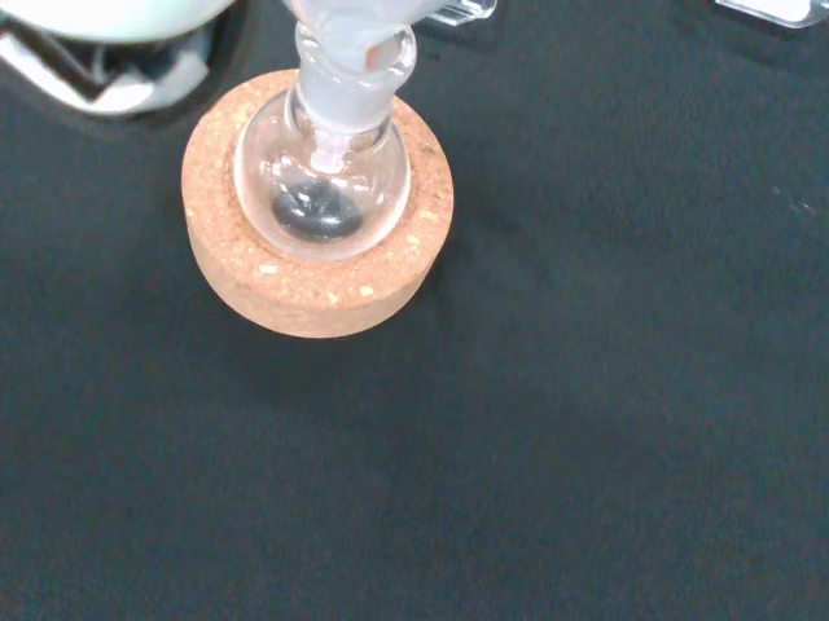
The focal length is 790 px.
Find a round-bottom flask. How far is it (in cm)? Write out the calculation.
Location: (320, 164)
Endpoints: (240, 138), (404, 146)
Apparent size = √((404 − 240)² + (146 − 138)²) = 164 px
True size ≈ 4.5 cm
Distance from the camera = focal length × true size ÷ apparent size = 790 × 4.5 ÷ 164 = 21.7 cm
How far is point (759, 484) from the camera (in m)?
0.26
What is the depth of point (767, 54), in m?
0.32
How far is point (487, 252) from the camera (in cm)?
26.5
